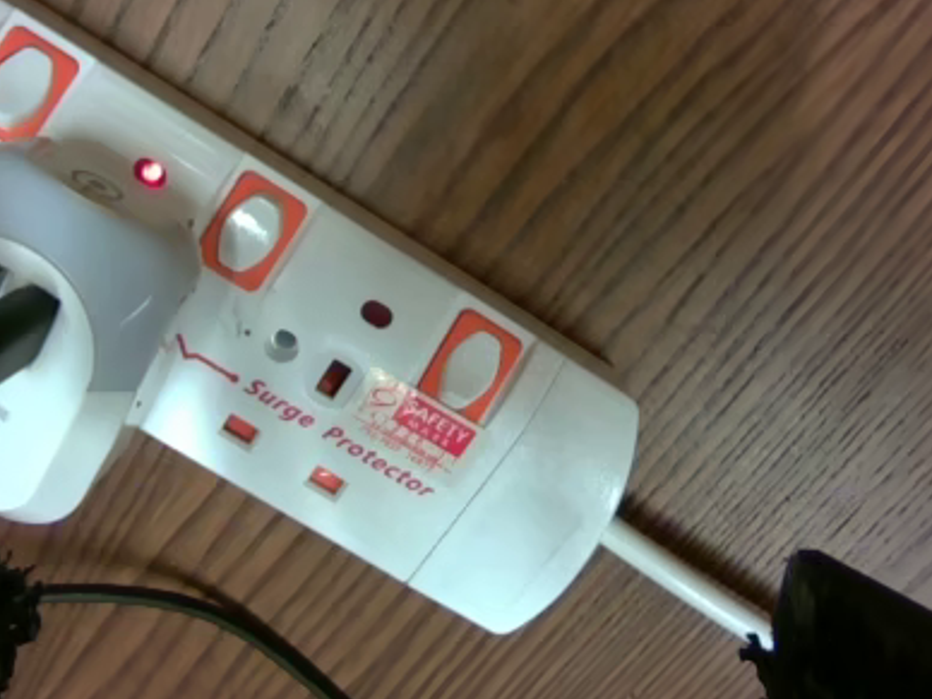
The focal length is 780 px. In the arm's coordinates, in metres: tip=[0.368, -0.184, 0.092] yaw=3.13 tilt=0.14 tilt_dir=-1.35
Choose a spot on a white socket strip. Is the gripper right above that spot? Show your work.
White socket strip: pixel (356, 385)
Going straight down, the gripper lands at: (414, 368)
Gap right in the picture ≈ -0.013 m
Gap up in the picture ≈ -0.004 m
Picture right, in the arm's axes = (cos(yaw), sin(yaw)) = (cos(3.13), sin(3.13)) = (-1.000, 0.012)
Picture up, in the arm's axes = (-sin(yaw), cos(yaw)) = (-0.012, -1.000)
Move = gap right × picture right + gap up × picture up = -0.013 × (-1.000, 0.012) + (-0.004) × (-0.012, -1.000) = (0.013, 0.004) m
Goal = tip + move = (0.368, -0.184) + (0.013, 0.004) = (0.381, -0.180) m
Distance to move = √(0.013² + 0.004²) = 0.014 m
Lined up (within 0.02 m)? 0.014 < 0.02, so yes
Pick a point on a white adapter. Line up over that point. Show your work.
White adapter: pixel (15, 450)
Going straight down, the gripper lands at: (414, 368)
Gap right in the picture ≈ -0.071 m
Gap up in the picture ≈ -0.004 m
Picture right, in the arm's axes = (cos(yaw), sin(yaw)) = (cos(3.13), sin(3.13)) = (-1.000, 0.012)
Picture up, in the arm's axes = (-sin(yaw), cos(yaw)) = (-0.012, -1.000)
Move = gap right × picture right + gap up × picture up = -0.071 × (-1.000, 0.012) + (-0.004) × (-0.012, -1.000) = (0.071, 0.003) m
Goal = tip + move = (0.368, -0.184) + (0.071, 0.003) = (0.439, -0.181) m
Distance to move = √(0.071² + 0.003²) = 0.071 m
Lined up before moving (within 0.02 m)? 0.071 ≥ 0.02, so no
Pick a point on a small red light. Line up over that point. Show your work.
Small red light: pixel (150, 169)
Going straight down, the gripper lands at: (414, 368)
Gap right in the picture ≈ -0.054 m
Gap up in the picture ≈ 0.041 m
Picture right, in the arm's axes = (cos(yaw), sin(yaw)) = (cos(3.13), sin(3.13)) = (-1.000, 0.012)
Picture up, in the arm's axes = (-sin(yaw), cos(yaw)) = (-0.012, -1.000)
Move = gap right × picture right + gap up × picture up = -0.054 × (-1.000, 0.012) + 0.041 × (-0.012, -1.000) = (0.054, -0.042) m
Goal = tip + move = (0.368, -0.184) + (0.054, -0.042) = (0.422, -0.226) m
Distance to move = √(0.054² + (-0.042)²) = 0.068 m
Lined up before moving (within 0.02 m)? 0.068 ≥ 0.02, so no
